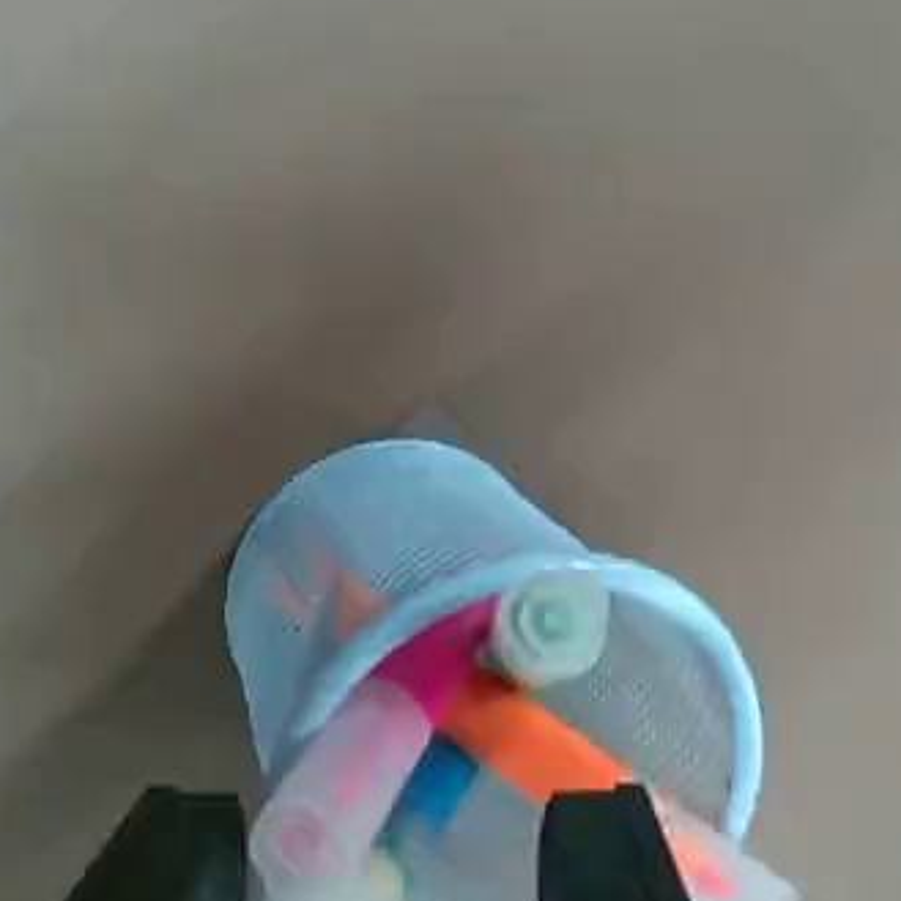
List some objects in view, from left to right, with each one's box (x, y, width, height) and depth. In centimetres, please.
pink marker: [249, 602, 244, 291], 14.7 cm
blue marker: [383, 737, 96, 106], 21.7 cm

